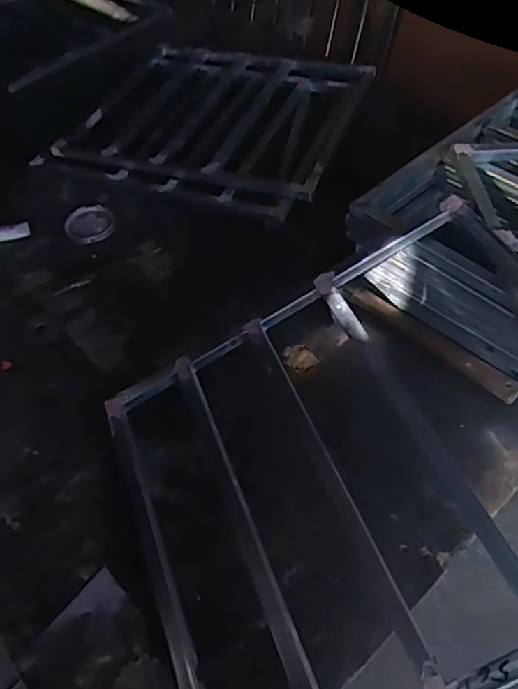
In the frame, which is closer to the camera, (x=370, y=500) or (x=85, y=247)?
(x=370, y=500)

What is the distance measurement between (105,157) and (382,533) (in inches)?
33.71

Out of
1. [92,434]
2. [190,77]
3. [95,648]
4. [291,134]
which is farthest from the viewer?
[190,77]

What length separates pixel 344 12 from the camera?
1527mm

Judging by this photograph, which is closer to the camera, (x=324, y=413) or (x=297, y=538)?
(x=297, y=538)

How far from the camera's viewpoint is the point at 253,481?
26.39 inches

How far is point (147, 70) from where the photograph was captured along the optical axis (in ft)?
4.23

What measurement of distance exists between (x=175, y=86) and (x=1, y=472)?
94.1 cm

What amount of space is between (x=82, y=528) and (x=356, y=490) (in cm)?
34.4

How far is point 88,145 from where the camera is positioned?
1066 mm

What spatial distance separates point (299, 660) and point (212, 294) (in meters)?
0.56

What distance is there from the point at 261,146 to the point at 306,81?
0.24 meters

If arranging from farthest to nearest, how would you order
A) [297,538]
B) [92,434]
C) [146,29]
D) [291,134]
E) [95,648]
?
[146,29] > [291,134] > [92,434] > [297,538] > [95,648]

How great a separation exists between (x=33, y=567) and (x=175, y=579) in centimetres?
17.2

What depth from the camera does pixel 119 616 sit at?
0.58 meters

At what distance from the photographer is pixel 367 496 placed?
0.65m

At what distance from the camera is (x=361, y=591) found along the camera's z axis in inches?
23.38

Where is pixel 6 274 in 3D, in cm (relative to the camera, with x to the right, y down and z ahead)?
(-42.4, -11.7, 89.3)

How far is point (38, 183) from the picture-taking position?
1061mm

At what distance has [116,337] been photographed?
812mm

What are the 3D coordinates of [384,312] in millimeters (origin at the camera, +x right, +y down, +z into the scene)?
(198, -51, 832)

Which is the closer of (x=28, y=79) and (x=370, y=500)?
(x=370, y=500)

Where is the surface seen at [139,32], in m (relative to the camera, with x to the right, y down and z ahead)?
(-0.309, -0.813, 1.393)
